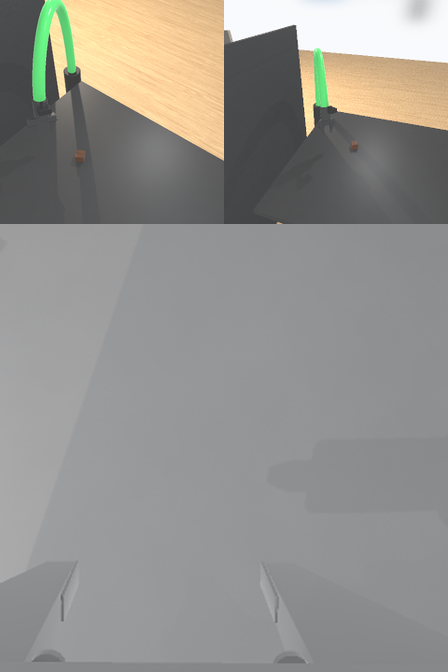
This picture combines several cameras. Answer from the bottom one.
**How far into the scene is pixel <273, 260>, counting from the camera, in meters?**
I'd estimate 0.253 meters.

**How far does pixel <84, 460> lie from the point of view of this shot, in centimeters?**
Depth: 22.7 centimeters.

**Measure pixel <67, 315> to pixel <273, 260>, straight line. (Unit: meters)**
I get 0.098 meters.

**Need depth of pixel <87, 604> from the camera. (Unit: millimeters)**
224 millimeters from the camera.

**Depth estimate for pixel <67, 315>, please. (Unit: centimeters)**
Approximately 22.9 centimeters.

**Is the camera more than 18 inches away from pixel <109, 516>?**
no

